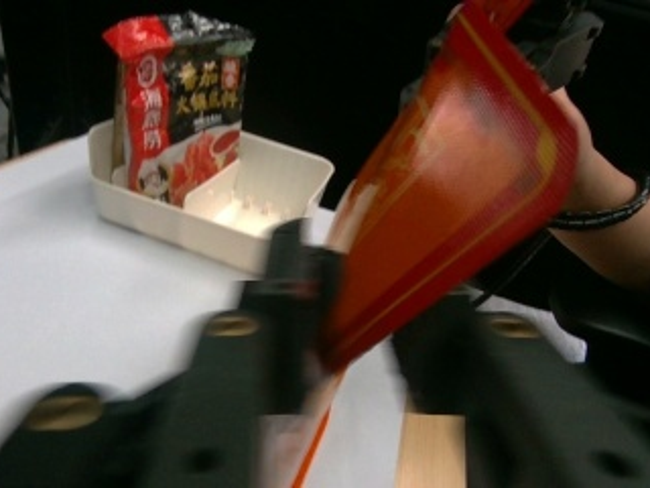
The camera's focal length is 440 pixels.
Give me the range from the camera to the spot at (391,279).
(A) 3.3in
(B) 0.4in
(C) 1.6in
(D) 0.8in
(A) 3.3in

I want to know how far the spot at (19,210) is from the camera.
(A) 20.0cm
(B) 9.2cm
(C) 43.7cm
(C) 43.7cm

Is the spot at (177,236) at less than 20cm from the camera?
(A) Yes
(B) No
(B) No

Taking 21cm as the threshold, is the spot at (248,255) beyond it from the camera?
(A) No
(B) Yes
(B) Yes

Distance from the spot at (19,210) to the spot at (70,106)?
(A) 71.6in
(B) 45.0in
(B) 45.0in

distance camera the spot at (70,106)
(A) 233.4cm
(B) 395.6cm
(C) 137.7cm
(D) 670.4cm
(C) 137.7cm

